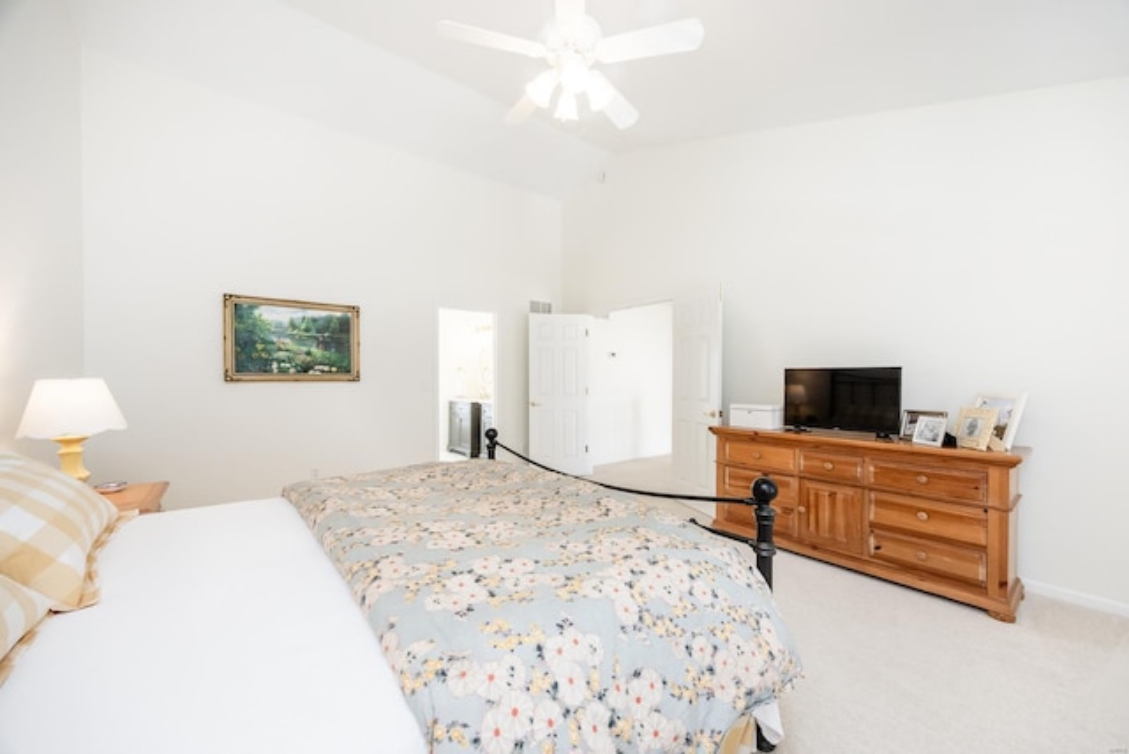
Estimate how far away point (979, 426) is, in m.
2.779
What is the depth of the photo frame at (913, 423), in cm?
317.2
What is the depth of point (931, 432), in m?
2.947
